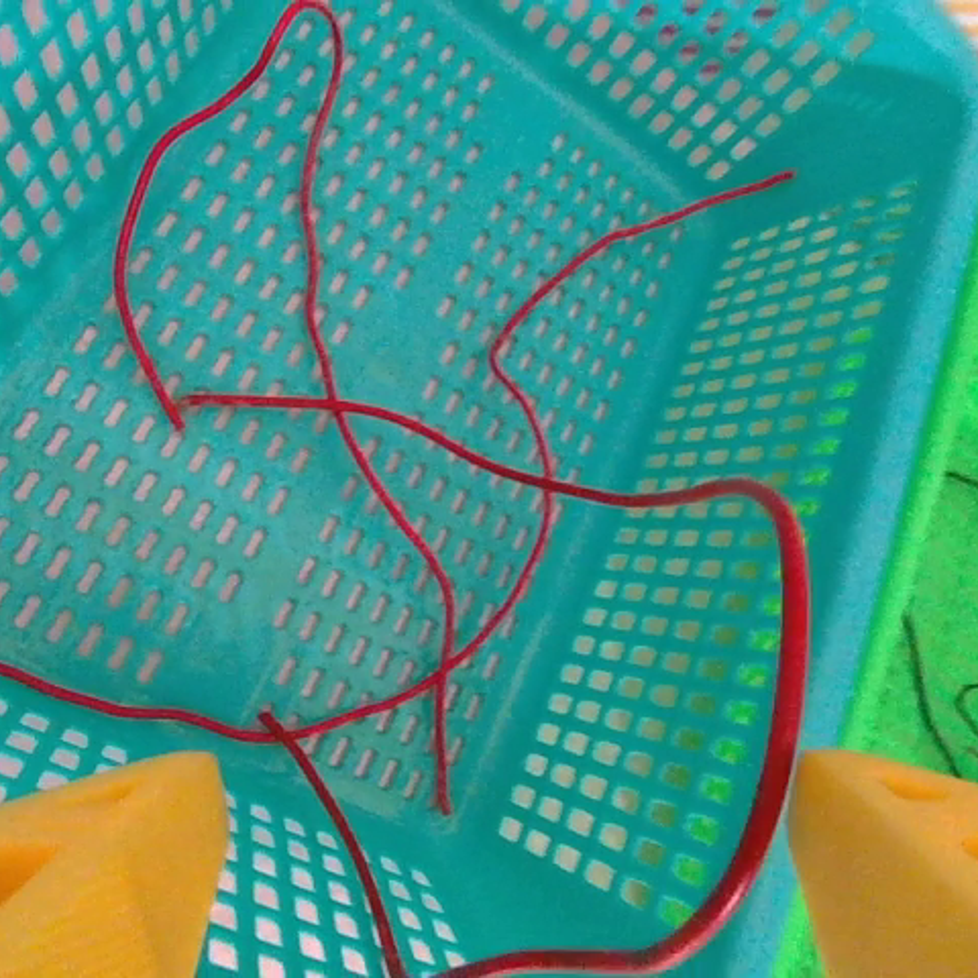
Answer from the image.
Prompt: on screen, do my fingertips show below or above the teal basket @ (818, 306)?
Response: Below.

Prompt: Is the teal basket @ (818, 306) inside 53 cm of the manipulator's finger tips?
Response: Yes.

